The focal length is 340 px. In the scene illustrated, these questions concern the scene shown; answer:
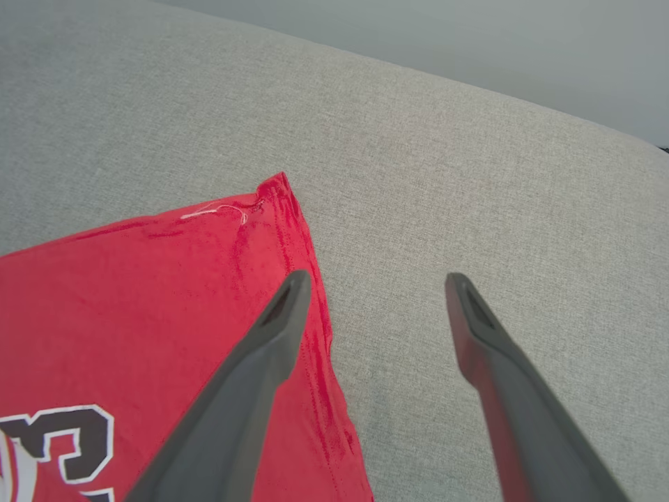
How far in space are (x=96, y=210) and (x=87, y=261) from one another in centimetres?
4.3

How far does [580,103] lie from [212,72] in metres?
0.514

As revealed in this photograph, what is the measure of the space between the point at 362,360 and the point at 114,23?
425 mm

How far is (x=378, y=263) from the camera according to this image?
0.872 ft

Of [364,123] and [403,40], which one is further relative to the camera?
[403,40]

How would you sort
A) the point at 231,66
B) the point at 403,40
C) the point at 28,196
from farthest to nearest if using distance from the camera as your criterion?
the point at 403,40 → the point at 231,66 → the point at 28,196

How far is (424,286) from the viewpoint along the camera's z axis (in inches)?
10.24

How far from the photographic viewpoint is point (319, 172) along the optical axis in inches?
11.58

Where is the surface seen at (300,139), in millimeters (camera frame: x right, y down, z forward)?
(-30, -100, 307)

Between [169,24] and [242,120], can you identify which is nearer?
[242,120]

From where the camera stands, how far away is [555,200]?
0.291 meters

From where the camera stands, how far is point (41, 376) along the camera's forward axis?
9.45 inches

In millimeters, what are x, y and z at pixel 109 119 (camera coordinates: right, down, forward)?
(-199, -116, 313)

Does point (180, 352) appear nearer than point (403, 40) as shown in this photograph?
Yes

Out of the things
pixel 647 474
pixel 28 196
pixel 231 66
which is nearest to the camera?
pixel 647 474

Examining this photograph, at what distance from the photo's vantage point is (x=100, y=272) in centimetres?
26.5

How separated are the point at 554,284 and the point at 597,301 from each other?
0.039 meters

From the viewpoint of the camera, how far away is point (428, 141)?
31.2 centimetres

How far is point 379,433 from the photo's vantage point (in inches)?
9.03

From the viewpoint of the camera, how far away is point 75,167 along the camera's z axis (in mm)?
296

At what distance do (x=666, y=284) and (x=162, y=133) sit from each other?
45.8cm

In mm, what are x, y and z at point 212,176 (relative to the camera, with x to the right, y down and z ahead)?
(-100, -61, 291)

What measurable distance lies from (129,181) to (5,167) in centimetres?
11.1
